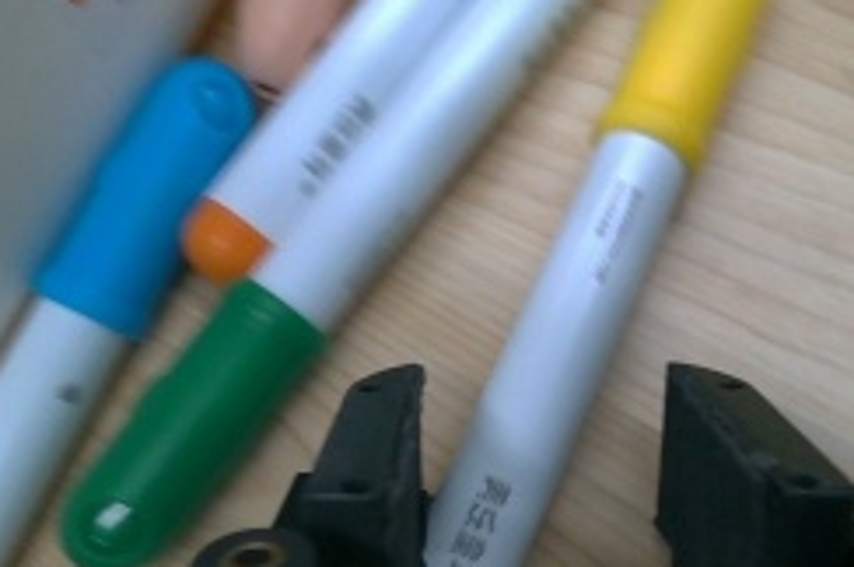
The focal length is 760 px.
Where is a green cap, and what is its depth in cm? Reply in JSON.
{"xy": [208, 404], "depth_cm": 10.9}
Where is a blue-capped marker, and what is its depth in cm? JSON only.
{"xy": [110, 271], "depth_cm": 11.6}
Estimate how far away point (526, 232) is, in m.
0.125
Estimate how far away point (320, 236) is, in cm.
11.4
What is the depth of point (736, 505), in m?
0.072
